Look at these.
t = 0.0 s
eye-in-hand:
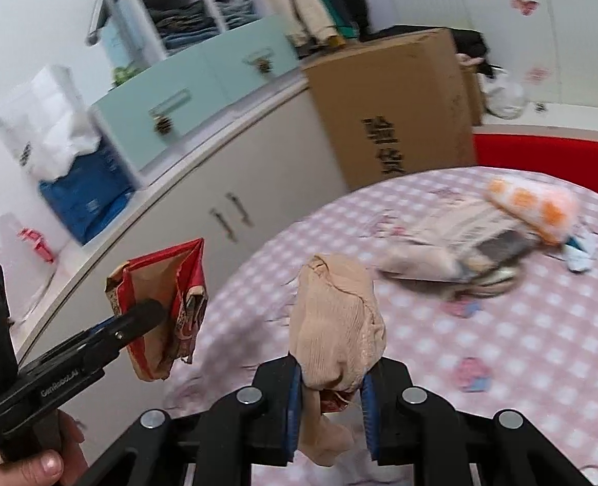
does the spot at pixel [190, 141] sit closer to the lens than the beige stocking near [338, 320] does no
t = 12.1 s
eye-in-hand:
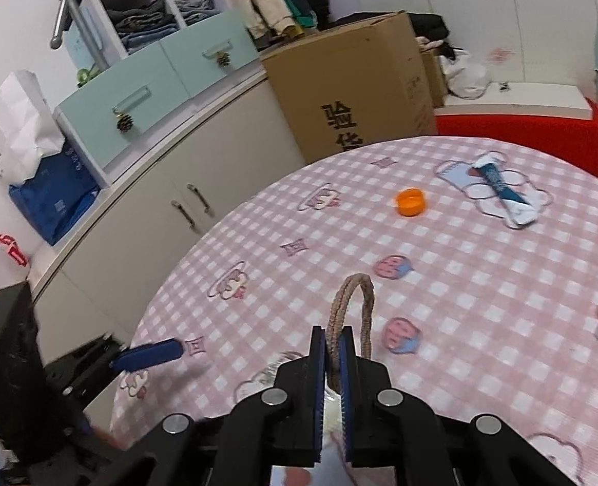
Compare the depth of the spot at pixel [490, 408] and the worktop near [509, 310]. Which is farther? the worktop near [509, 310]
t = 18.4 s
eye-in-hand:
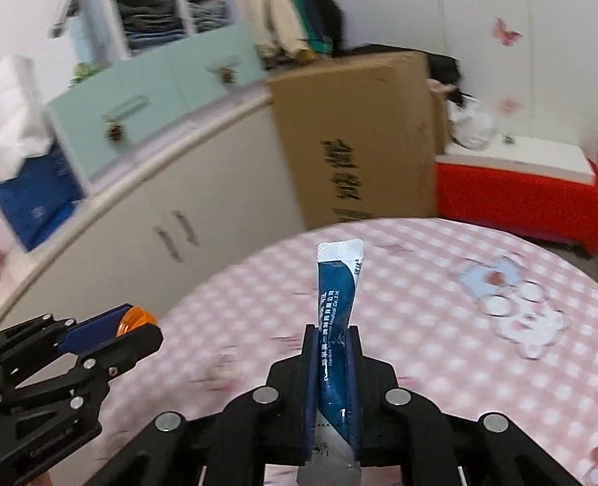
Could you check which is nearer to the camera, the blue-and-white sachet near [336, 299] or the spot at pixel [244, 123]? the blue-and-white sachet near [336, 299]
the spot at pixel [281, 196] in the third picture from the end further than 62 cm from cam yes
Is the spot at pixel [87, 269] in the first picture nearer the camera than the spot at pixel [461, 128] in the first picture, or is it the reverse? the spot at pixel [87, 269] in the first picture
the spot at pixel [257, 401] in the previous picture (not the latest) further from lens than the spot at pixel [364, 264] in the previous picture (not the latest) no
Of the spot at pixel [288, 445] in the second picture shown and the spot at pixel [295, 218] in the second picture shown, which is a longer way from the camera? the spot at pixel [295, 218] in the second picture shown
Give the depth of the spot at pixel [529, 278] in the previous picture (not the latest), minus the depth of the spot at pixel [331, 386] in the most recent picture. 8.8 cm
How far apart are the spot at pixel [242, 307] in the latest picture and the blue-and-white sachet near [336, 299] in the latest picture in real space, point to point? 23.9 cm
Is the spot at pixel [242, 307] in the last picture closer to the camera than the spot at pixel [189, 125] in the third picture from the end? yes
